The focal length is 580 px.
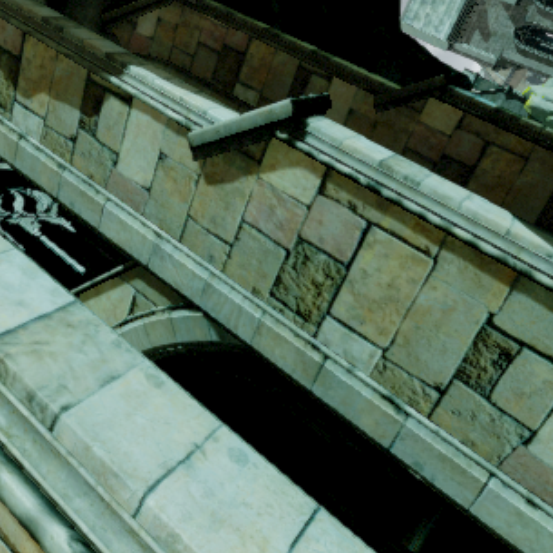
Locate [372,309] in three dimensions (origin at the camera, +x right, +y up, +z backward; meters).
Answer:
(0.95, -0.28, -6.03)

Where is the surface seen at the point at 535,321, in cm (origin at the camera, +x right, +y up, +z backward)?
(220, -34, -528)

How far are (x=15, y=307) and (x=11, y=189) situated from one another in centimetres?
1287

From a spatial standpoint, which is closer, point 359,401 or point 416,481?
point 359,401

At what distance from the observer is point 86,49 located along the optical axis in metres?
6.92

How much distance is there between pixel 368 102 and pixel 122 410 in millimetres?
10137

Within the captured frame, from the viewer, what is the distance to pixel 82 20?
1366cm

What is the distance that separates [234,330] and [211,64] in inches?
314

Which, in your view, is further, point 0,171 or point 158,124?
point 0,171

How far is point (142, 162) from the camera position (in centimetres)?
693

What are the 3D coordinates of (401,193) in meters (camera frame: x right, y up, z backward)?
(1.16, 0.81, -5.46)

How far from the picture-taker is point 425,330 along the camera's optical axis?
5824 millimetres

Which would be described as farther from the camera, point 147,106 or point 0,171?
point 0,171

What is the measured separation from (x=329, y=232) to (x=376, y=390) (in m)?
1.66

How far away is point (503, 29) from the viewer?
45756 millimetres

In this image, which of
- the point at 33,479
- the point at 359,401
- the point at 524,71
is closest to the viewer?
the point at 33,479

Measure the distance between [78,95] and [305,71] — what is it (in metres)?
5.83

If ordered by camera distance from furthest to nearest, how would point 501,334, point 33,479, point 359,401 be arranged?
point 359,401 > point 501,334 > point 33,479

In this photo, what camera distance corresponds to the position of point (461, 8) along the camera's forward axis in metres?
46.1

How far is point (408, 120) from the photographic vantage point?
10.9 meters

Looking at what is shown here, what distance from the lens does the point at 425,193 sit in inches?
214

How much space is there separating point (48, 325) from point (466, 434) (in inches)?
185

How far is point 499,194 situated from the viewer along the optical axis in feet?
34.9
